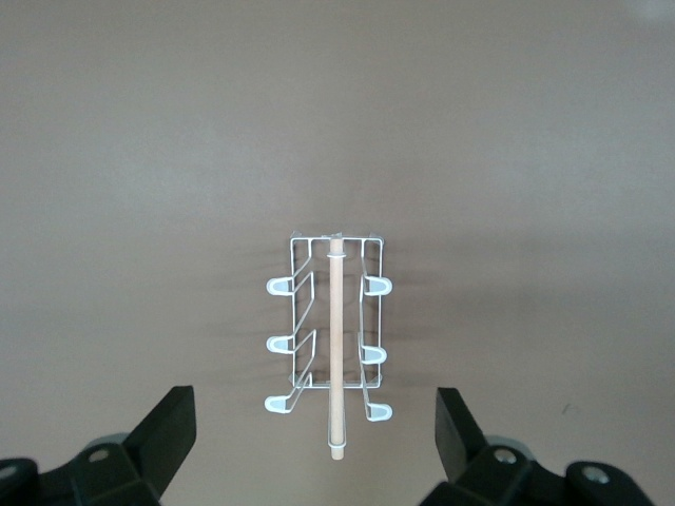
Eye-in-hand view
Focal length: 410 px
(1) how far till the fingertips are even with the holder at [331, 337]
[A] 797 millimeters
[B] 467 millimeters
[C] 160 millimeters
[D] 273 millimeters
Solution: [D]
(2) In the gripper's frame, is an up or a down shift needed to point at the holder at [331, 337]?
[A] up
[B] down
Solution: [B]
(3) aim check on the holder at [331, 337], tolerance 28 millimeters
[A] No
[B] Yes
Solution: [A]
